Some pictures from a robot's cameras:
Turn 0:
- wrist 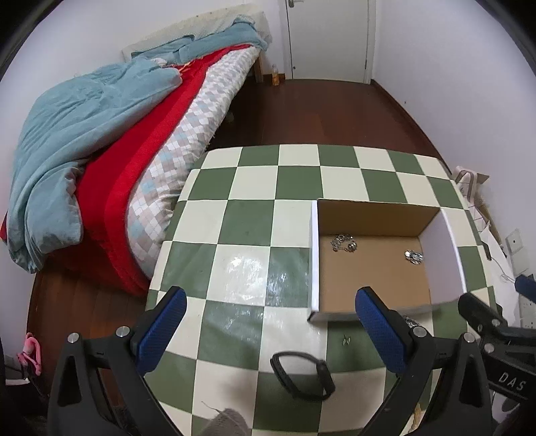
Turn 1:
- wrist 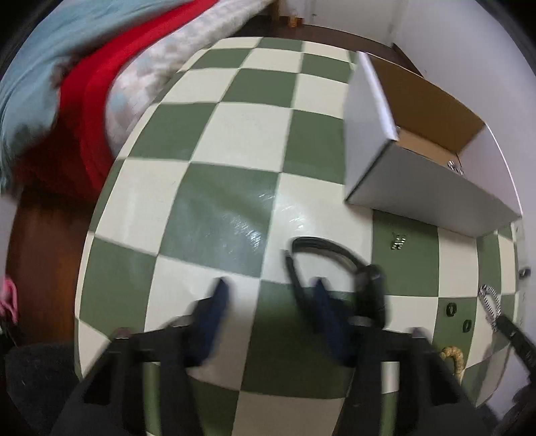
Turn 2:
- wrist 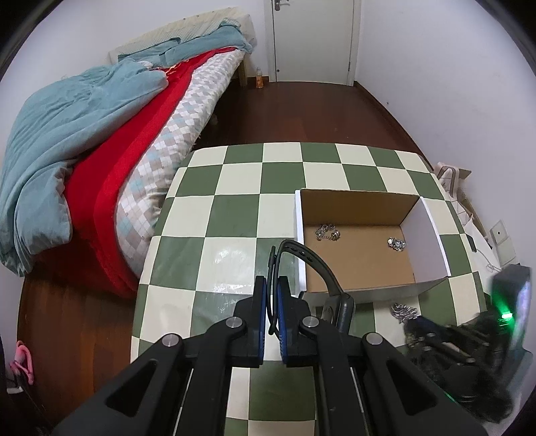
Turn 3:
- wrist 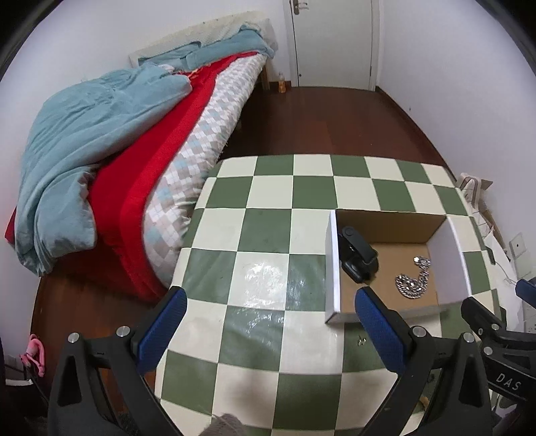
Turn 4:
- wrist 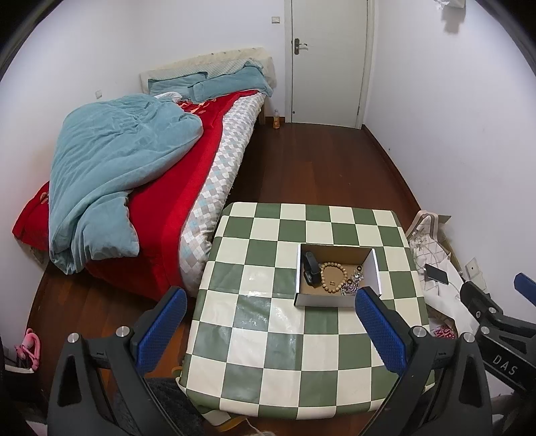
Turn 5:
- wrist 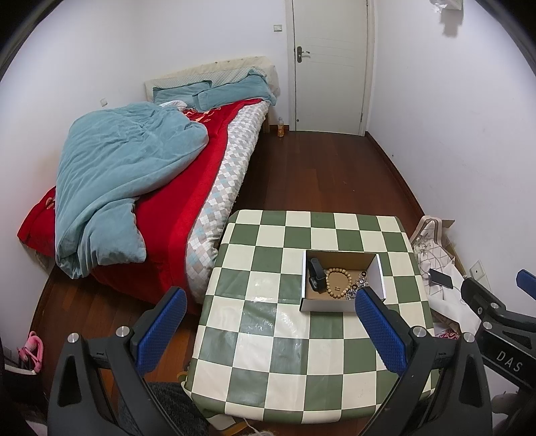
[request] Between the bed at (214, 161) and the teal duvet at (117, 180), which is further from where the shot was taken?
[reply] the bed
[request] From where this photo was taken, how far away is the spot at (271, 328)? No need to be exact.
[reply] 0.40m
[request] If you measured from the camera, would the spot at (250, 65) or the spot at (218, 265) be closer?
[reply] the spot at (218, 265)
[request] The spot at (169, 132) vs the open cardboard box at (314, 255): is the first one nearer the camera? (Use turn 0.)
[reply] no
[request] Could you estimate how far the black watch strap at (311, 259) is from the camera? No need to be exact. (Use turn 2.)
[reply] 0.13m
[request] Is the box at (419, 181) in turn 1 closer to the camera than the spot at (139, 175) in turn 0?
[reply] yes
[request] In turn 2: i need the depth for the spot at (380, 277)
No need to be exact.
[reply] 0.24m
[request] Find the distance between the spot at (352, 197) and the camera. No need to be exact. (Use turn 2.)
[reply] 0.23m
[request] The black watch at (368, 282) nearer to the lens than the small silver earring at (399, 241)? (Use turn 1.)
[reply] yes
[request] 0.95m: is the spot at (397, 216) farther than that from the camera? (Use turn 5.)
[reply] yes
